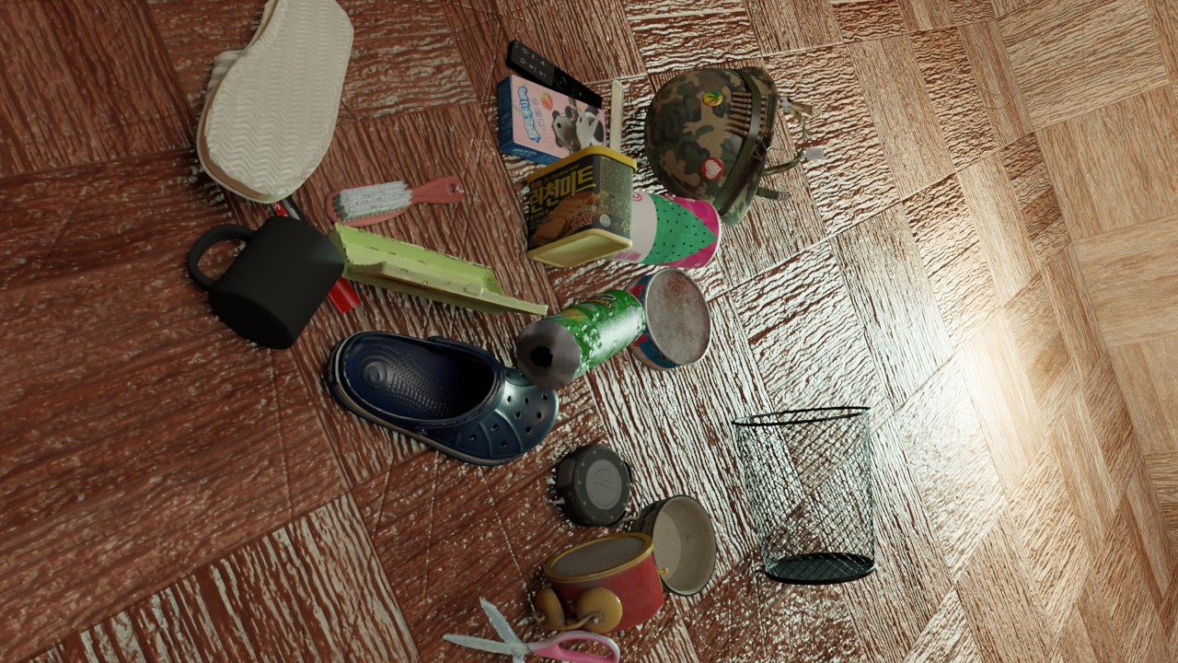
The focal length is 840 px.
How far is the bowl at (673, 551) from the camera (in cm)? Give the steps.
Opposite edges: (650, 503), (702, 589)
Real size across the line of sight ≈ 11.8 cm
Size in pixels = √((702 − 650)² + (589 − 503)²) = 100 px
Depth = focal length × real size ÷ size in pixels = 840 × 11.8 ÷ 100 = 99.1 cm
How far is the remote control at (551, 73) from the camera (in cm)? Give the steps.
Opposite edges: (508, 45), (601, 108)
Real size across the line of sight ≈ 14.2 cm
Size in pixels = √((601 − 508)² + (108 − 45)²) = 112 px
Depth = focal length × real size ÷ size in pixels = 840 × 14.2 ÷ 112 = 106.5 cm
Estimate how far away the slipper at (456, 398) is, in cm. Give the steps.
Opposite edges: (337, 344), (546, 437)
Real size across the line of sight ≈ 22.2 cm
Size in pixels = √((546 − 337)² + (437 − 344)²) = 229 px
Depth = focal length × real size ÷ size in pixels = 840 × 22.2 ÷ 229 = 81.4 cm
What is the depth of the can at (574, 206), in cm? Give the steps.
Opposite edges: (582, 149), (582, 263)
Real size across the line of sight ≈ 13.1 cm
Size in pixels = 263 − 149 = 114 px
Depth = focal length × real size ÷ size in pixels = 840 × 13.1 ÷ 114 = 96.5 cm
